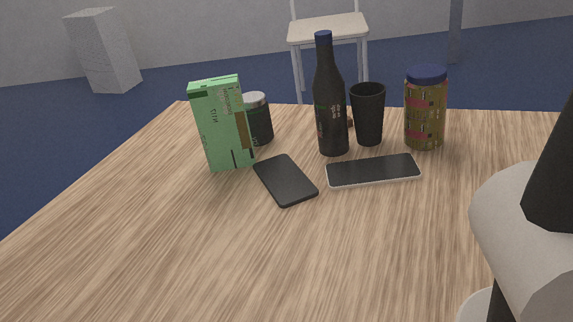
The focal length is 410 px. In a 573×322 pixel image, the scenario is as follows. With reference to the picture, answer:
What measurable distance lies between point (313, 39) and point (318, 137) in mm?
1491

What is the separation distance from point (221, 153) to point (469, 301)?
49.6 cm

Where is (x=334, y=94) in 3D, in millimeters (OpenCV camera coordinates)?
(85, -117, 719)

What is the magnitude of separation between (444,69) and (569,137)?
0.46 meters

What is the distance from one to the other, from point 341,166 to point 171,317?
380 mm

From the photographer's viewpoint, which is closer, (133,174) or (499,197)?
(499,197)

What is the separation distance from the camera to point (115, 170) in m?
0.87

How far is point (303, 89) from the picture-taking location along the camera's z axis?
8.937ft

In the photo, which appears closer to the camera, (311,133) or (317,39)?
(317,39)

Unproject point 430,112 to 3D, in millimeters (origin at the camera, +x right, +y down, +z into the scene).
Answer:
(248, -85, 711)

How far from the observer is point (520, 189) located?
33.9 cm

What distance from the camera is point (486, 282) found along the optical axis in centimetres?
50.6

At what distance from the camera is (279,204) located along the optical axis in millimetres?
681

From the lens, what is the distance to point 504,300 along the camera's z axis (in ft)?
1.18

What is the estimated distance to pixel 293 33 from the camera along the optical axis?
2.27 metres

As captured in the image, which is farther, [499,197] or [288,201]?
[288,201]

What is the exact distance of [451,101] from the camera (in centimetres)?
231.3

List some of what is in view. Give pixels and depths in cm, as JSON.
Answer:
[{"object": "bottle", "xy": [329, 99], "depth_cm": 72.4}, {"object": "jar", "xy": [424, 106], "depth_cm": 70.6}, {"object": "box", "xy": [222, 122], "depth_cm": 74.9}, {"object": "phone", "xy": [285, 181], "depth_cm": 73.2}]
